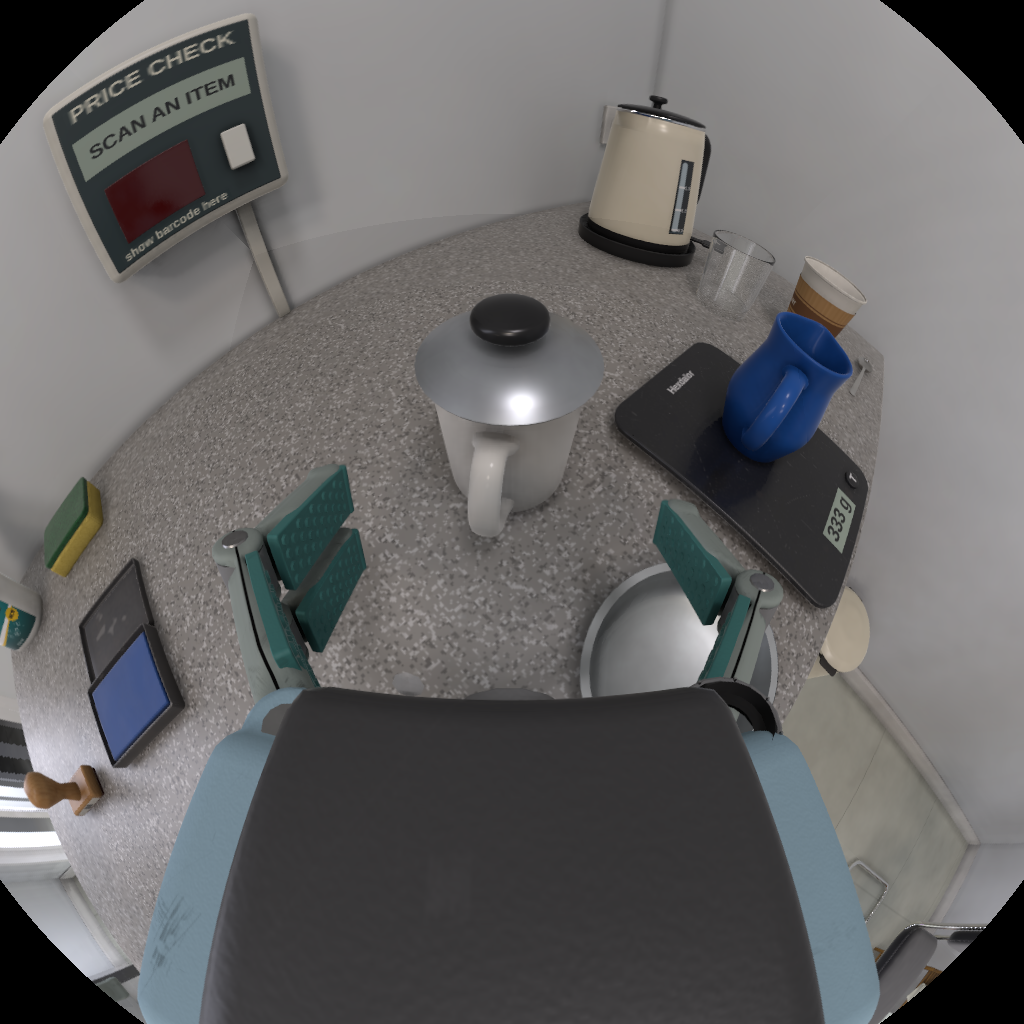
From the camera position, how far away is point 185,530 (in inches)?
9.04

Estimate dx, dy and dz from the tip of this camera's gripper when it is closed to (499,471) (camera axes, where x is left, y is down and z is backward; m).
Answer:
(0.003, -0.021, -0.025)

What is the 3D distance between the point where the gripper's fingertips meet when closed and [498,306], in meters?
0.094

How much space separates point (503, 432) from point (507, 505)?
0.205ft

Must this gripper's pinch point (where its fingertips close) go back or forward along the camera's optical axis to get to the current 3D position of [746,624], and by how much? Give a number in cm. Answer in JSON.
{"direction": "back", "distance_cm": 5.8}

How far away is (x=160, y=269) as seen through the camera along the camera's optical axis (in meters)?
0.204

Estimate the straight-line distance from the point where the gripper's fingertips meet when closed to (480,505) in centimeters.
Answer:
3.2

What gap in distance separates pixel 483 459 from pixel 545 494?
0.273 feet

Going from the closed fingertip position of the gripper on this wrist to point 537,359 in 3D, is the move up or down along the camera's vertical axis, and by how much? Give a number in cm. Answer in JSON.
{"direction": "up", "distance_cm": 7.1}

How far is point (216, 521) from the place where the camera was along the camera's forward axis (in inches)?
9.22

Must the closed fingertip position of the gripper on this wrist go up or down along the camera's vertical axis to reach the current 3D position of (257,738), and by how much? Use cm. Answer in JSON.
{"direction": "down", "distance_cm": 2.5}

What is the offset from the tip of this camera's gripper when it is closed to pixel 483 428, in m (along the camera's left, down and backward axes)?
(0.011, -0.041, -0.032)

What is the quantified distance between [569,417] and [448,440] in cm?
6.5

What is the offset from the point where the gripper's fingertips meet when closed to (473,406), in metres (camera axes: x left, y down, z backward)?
(0.014, -0.048, -0.019)

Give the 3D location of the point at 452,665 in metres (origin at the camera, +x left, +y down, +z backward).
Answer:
(0.033, 0.085, -0.198)

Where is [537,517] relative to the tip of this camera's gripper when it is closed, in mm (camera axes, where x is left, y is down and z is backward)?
(-18, -1, -108)

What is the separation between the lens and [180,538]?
8.90 inches

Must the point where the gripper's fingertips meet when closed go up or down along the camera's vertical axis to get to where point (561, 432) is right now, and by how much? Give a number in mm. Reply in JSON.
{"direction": "up", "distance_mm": 43}

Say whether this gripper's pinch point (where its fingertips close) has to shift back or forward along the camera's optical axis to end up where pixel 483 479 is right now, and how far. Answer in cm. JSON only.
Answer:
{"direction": "forward", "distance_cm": 2.4}

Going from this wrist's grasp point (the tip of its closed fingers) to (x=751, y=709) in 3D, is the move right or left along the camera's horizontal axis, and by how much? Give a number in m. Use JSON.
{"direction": "right", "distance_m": 0.037}
